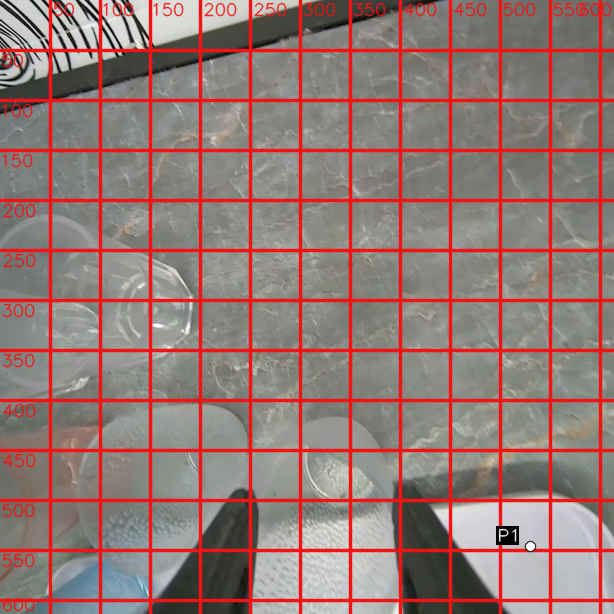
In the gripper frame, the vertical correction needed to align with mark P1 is 12.2 cm down.
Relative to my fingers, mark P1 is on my right.
